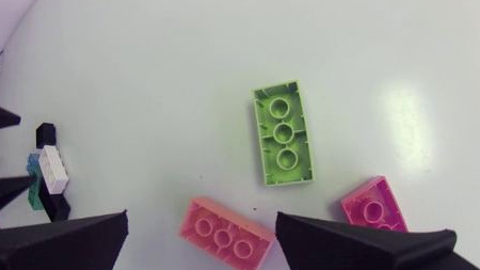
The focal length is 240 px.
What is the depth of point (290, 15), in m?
0.159
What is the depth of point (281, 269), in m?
0.157
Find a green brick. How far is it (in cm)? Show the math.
Pixel: (280, 114)
Edge pixels: (276, 85), (289, 183)
Size in the image = sqrt((289 - 276)^2 + (183 - 85)^2) = 99 px
True size: about 6.2 cm
Distance = focal length * true size / size in the image = 240 * 6.2 / 99 = 15.0 cm
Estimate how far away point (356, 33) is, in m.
0.135
